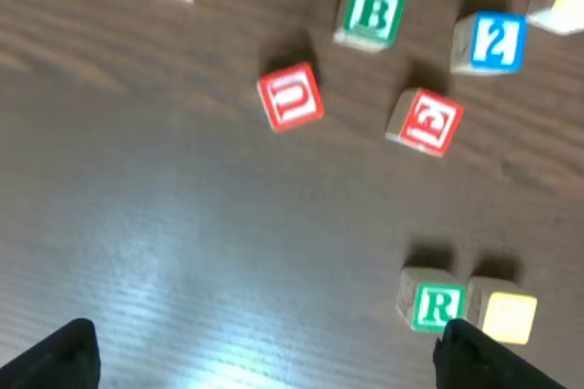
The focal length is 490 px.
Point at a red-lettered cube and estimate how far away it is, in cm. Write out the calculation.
Pixel: (287, 86)
Edge pixels: (264, 107), (318, 88)
Apparent span = sqrt((318 - 264)^2 + (107 - 88)^2) = 57 px
Actual span ≈ 3.2 cm
Depth = focal length * actual span / apparent span = 490 * 3.2 / 57 = 27.5 cm
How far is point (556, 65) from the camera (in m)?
0.31
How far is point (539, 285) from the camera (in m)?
0.33
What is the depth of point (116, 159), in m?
0.30
